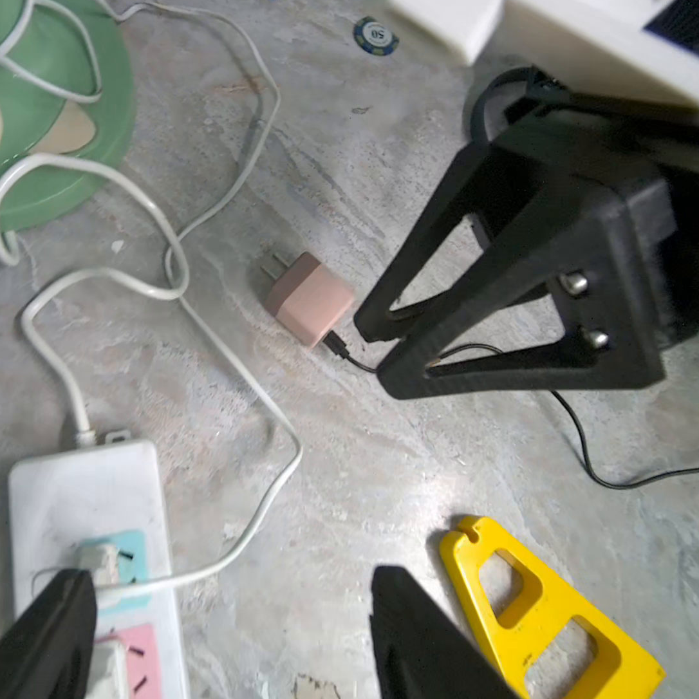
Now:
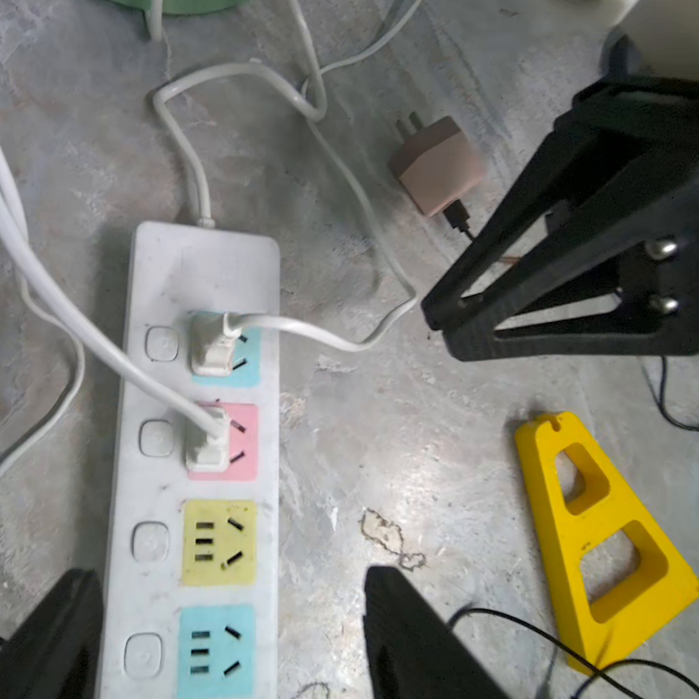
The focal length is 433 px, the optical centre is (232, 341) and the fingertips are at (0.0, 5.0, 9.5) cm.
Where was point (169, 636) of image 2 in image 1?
out of view
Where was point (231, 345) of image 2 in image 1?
[115, 570]
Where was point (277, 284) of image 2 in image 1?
[158, 487]
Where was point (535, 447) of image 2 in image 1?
[456, 565]
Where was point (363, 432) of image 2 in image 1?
[281, 593]
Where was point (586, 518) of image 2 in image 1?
[522, 629]
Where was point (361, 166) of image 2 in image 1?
[237, 315]
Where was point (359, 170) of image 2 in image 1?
[235, 321]
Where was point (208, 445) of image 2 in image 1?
[99, 698]
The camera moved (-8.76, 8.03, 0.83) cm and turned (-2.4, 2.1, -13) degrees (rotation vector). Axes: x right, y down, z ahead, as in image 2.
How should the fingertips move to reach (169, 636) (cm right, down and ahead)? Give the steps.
Same point in image 1: out of view, so can't triangulate
Estimated depth ≈ 18.5 cm
Right of the camera ≈ -2.7 cm
Down from the camera ≈ 11.8 cm
Offset = (right, down, depth) - fingertips = (-2.7, 11.8, 18.5) - (0.0, 5.0, 9.5) = (-2.7, 6.8, 9.0) cm
Between the fingers? no
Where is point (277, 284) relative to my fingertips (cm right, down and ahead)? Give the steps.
Same point in image 1: (158, 487)
Lens distortion: small
Corrected for the turn = (158, 487) rotated by (2.4, -2.1, 13) degrees = (114, 446)
Shift in x = 114 - 277 = -163 px
Pixels from centre = 114 - 232 = -118 px
Depth = (focal length × move right - pixels from centre × move ahead) / shift = (433 × (-8.76) - (-118) × 0.83) / (-163) = (-3793.08 - (-97.94)) / (-163) = -3695.14 / (-163) = 22.7 cm
Right of the camera ≈ 2.4 cm
Down from the camera ≈ -2.8 cm
Offset = (right, down, depth) - fingertips = (2.4, -2.8, 22.7) - (0.0, 5.0, 9.5) = (2.4, -7.8, 13.2) cm
Between the fingers? no
